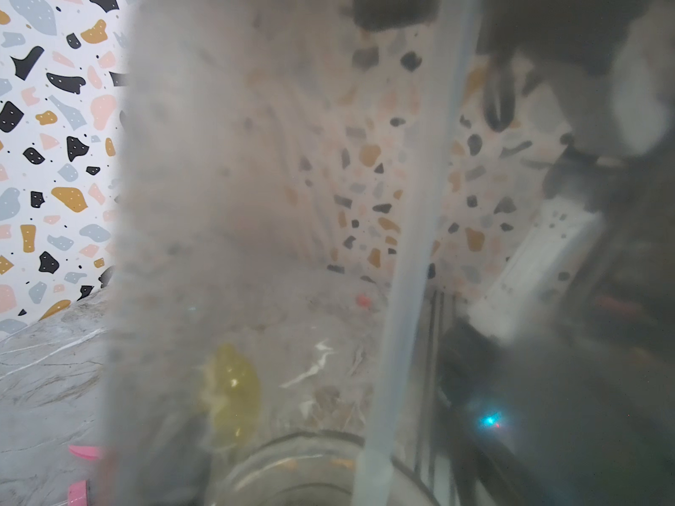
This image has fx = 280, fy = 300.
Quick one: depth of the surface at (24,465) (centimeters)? 33 cm
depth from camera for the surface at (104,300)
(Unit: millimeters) 587 mm
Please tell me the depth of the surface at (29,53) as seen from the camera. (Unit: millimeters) 472 mm
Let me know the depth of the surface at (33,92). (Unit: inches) 19 in
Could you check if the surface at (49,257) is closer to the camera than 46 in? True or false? true
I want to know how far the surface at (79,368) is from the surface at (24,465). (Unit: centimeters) 14 cm
